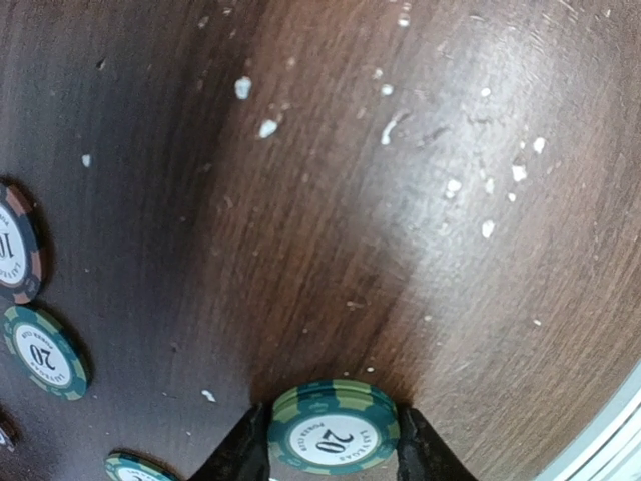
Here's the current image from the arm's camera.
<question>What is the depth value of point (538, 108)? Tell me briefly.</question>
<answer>Somewhere near 6.1 centimeters.</answer>
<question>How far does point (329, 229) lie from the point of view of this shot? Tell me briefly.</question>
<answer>Somewhere near 7.2 centimeters.</answer>
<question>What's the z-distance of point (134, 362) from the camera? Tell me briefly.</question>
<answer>Approximately 8.6 centimeters.</answer>
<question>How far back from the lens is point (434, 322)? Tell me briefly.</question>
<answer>Depth: 8.1 centimeters.</answer>
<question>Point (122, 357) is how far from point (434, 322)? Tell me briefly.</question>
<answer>About 9.0 centimeters, straight-line.</answer>
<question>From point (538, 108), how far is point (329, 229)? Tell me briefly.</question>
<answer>Best guess: 5.6 centimeters.</answer>
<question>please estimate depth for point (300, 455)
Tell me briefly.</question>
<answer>Somewhere near 8.6 centimeters.</answer>
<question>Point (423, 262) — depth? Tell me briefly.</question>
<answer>Roughly 7.5 centimeters.</answer>
